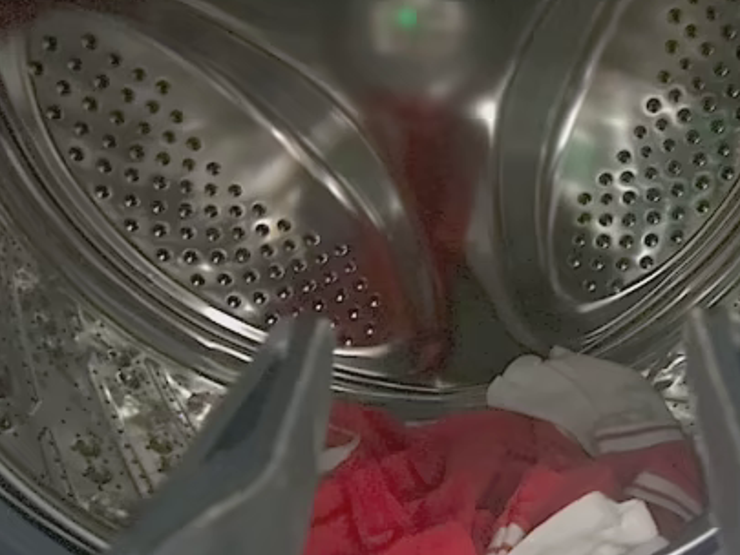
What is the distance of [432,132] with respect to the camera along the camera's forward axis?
0.56 m

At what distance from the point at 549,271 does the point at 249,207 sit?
20.0 cm

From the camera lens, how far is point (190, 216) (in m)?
0.62

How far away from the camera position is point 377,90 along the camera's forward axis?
54.8cm

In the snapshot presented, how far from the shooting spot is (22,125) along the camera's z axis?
23.09 inches

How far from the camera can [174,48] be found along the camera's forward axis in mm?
556

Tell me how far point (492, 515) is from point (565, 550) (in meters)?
0.05

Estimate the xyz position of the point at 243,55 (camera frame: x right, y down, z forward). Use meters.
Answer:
(-0.072, -0.129, 0.547)

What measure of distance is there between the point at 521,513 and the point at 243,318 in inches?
11.66

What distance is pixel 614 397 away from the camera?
51.4 centimetres

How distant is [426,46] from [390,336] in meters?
0.20

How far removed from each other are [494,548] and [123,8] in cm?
37.3

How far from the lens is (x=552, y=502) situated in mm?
396

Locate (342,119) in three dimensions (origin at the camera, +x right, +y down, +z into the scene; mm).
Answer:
(-15, -95, 556)

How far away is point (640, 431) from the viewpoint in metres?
0.48

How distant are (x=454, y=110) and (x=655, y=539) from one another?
0.30 m

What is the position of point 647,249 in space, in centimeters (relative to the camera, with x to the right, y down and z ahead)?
(18.8, -1.9, 59.1)

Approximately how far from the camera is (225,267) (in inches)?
24.78
